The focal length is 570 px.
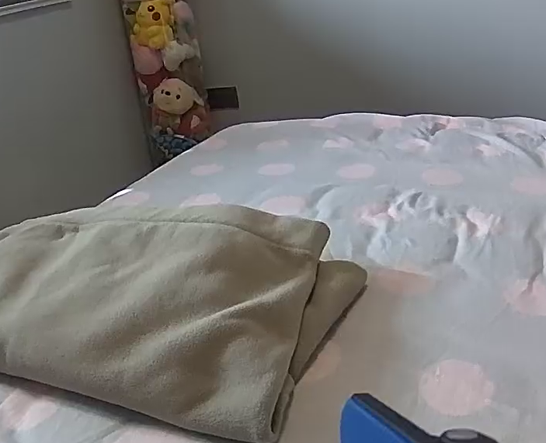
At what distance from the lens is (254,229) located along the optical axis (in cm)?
67.9

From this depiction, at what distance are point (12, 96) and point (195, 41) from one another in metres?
0.751

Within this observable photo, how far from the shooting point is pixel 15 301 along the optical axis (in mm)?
599

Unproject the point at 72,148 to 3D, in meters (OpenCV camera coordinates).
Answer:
(-0.694, -0.263, 1.949)

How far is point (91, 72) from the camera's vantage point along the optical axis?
6.593 feet

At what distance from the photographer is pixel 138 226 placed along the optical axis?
686mm

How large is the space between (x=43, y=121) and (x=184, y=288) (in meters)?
1.476

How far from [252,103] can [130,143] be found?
1.657ft

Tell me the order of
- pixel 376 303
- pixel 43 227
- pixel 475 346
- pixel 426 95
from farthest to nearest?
pixel 426 95 → pixel 43 227 → pixel 376 303 → pixel 475 346

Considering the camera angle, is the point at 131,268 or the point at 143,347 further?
the point at 131,268

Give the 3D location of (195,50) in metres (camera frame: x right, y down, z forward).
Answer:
(-0.280, -0.657, 2.147)

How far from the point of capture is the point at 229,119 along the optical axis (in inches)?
92.76

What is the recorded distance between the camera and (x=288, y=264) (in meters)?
0.637

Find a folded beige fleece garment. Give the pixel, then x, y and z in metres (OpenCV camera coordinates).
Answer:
(125, 312), at (-0.144, 0.089, 0.555)

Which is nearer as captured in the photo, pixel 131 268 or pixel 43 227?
pixel 131 268

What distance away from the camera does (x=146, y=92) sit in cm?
220.7

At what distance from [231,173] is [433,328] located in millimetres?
589

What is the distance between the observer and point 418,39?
1.912m
